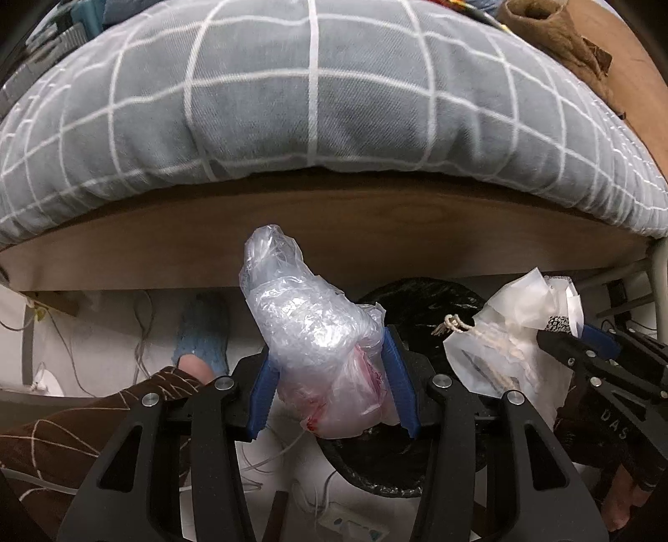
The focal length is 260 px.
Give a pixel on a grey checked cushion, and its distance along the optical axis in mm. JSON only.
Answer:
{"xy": [313, 104], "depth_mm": 77}

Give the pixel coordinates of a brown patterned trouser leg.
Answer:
(84,421)

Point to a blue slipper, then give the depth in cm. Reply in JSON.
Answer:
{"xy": [203, 338], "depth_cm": 43.9}

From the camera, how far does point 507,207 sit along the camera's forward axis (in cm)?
16.0

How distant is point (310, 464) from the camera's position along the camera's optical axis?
0.423 meters

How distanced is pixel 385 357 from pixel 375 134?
0.090 metres

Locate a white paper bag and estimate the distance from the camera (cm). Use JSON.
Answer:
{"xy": [501, 350], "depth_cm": 12.7}

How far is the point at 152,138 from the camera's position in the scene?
0.256ft

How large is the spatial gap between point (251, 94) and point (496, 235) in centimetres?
22.9

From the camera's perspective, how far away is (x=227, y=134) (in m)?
0.081

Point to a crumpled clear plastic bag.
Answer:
(309, 329)

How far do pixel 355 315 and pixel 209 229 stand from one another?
0.419 ft

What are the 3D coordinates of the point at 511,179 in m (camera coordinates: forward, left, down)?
(0.110, -0.100, -0.053)

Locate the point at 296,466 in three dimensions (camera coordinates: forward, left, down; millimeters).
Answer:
(419, 73, 400)

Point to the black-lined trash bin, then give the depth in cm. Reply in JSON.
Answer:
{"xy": [418, 300], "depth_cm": 30.9}

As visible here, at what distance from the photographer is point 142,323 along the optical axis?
490 millimetres

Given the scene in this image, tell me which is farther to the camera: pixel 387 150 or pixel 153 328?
pixel 153 328

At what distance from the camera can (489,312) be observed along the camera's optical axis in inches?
5.58

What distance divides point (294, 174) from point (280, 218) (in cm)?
3.6

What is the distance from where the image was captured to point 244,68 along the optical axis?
6.8cm

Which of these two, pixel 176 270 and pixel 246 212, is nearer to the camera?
pixel 246 212

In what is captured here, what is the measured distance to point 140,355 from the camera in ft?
1.518

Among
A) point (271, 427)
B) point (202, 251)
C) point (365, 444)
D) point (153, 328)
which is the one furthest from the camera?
point (153, 328)
